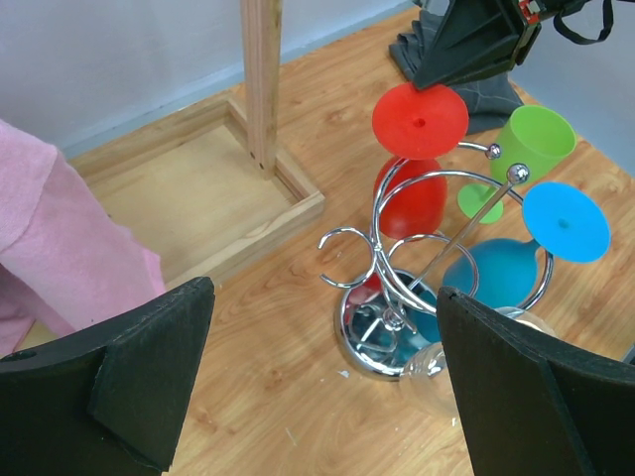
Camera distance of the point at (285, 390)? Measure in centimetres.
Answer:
around 46 cm
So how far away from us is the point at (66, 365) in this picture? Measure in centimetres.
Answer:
around 7 cm
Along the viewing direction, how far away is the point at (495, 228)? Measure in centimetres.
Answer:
around 60 cm
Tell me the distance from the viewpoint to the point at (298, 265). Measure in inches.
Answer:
around 21 in
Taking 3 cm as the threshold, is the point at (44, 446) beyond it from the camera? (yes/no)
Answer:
yes
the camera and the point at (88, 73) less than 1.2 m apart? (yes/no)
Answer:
yes
